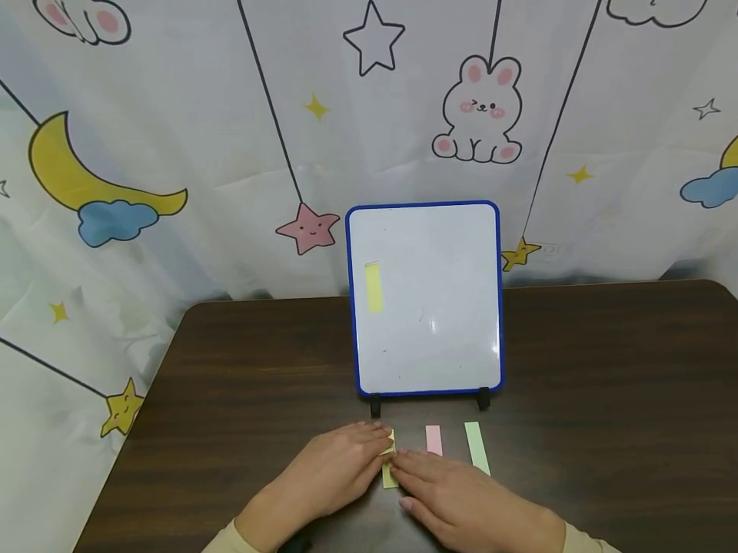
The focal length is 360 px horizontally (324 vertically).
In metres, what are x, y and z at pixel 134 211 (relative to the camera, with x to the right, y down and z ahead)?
(-0.341, -0.106, 0.562)

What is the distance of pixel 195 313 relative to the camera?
0.702 m

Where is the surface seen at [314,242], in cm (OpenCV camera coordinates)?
(-8.6, -6.2, 59.6)

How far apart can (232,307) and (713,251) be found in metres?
0.939

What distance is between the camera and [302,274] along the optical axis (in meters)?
0.653

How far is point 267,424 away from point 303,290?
0.262 meters

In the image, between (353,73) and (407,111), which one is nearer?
(353,73)

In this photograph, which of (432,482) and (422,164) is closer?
(432,482)

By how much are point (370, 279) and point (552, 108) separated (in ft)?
1.100

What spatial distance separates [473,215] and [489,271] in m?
0.088

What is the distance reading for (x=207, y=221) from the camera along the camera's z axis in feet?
1.882

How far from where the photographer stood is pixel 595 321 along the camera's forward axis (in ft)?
1.856

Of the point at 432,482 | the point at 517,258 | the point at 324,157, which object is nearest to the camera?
the point at 432,482

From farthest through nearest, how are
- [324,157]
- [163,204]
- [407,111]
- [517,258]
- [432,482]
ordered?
[517,258] > [163,204] > [324,157] > [407,111] > [432,482]

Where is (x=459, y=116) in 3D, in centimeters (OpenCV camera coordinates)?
(11.4, -22.4, 44.5)

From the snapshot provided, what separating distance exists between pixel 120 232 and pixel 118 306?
0.402 feet

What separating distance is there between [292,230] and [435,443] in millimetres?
400

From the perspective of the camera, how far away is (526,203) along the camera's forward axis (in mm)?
550

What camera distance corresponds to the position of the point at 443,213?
19.11 inches

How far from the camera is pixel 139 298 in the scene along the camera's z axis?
0.610m

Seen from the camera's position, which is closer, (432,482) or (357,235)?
(432,482)

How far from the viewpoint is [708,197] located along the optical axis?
1.649ft

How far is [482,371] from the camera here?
0.498 meters
